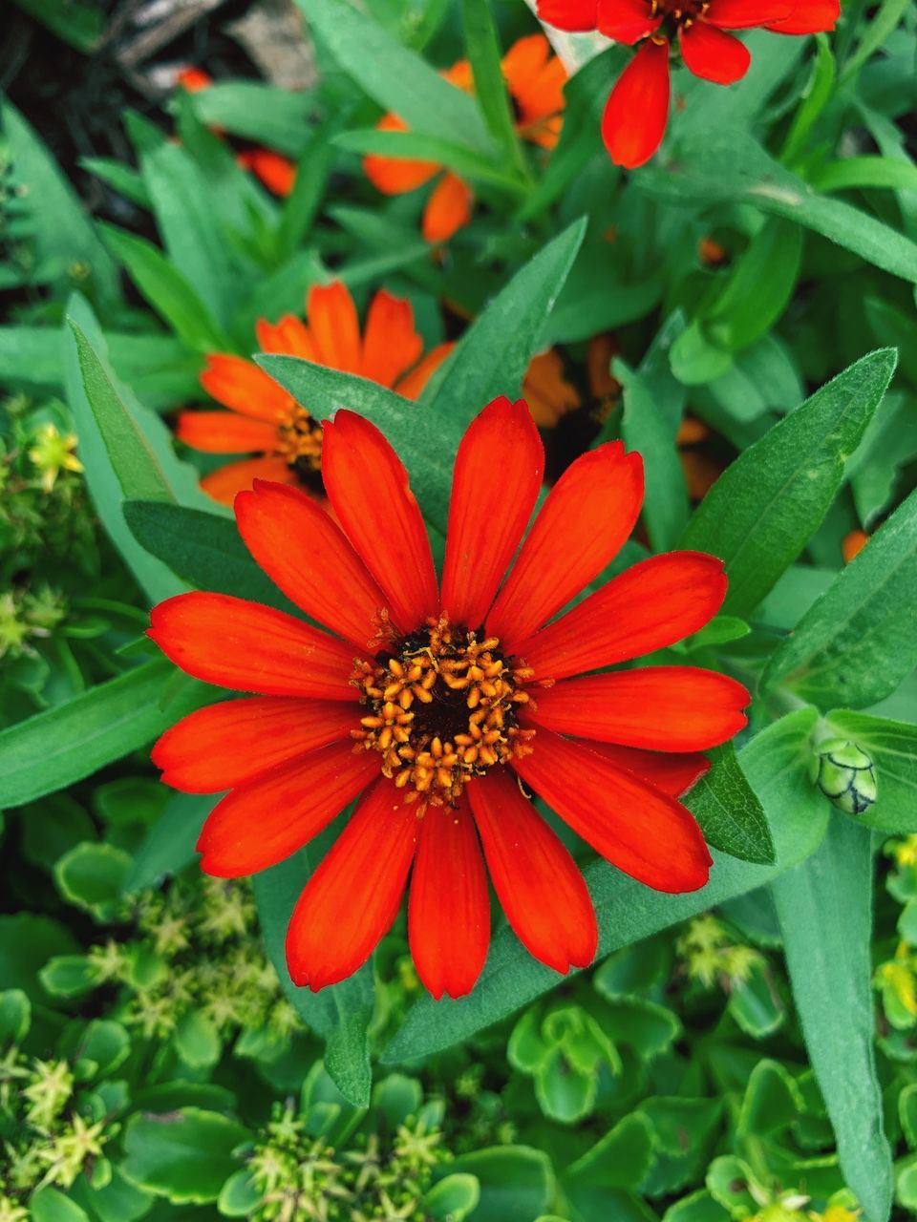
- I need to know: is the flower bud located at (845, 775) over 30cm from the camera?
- No.
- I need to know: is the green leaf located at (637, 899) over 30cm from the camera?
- No.
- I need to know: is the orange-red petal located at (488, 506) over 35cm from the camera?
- No.
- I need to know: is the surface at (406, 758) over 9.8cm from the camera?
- Yes.
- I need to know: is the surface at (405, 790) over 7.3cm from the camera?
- Yes.
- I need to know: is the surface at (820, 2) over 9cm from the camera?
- Yes.
